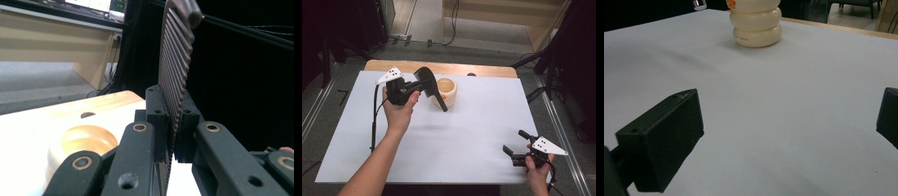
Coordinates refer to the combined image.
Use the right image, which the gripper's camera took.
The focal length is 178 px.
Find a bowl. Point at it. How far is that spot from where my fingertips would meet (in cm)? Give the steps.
Where the fingertips would meet: pixel (790, 108), depth ≈ 11.2 cm
Bowl: pixel (756, 24), depth ≈ 32.4 cm
Forward = object depth - fingertip depth = 32.4 - 11.2 = 21.2 cm
Right of the fingertips ≈ -4.6 cm
Down from the fingertips ≈ -14.0 cm
Distance = √(forward² + right² + down²) = √(21.2² + (-4.6)² + (-14.0)²) = 25.8 cm
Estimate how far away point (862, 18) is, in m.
2.97
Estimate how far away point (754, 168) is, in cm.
14.9
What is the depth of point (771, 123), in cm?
19.0
